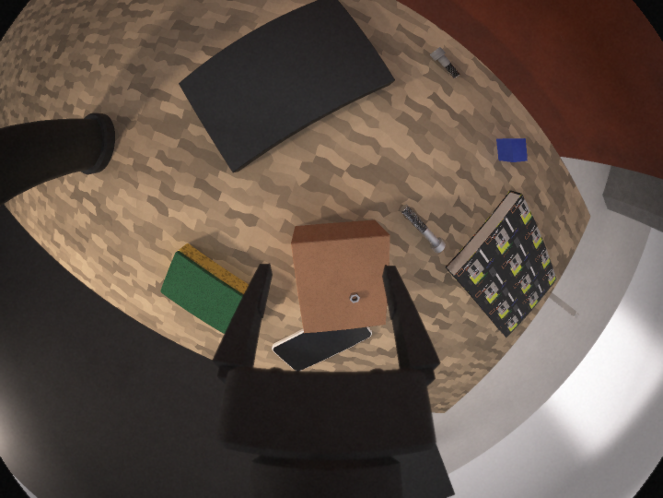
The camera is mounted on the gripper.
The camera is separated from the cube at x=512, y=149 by 23.6 cm.
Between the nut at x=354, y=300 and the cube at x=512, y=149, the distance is 27.9 cm.
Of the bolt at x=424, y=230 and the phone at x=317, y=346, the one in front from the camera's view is the bolt.
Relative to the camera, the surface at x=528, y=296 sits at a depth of 33.3 cm.
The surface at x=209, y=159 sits 24.7 cm from the camera.
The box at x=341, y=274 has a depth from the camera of 24.4 cm.
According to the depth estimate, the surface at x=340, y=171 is 26.7 cm from the camera.
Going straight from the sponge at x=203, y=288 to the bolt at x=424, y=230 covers 28.3 cm.
